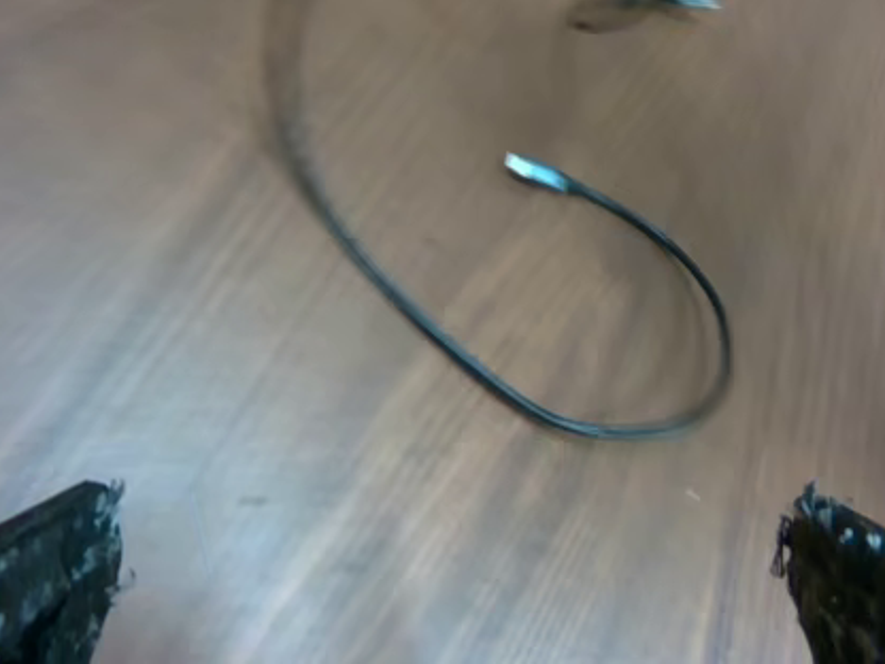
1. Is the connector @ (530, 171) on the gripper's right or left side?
Right.
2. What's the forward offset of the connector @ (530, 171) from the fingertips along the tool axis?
11.1 inches.
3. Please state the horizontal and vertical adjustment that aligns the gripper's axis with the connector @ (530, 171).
1.4 inches right; 1.4 inches down.
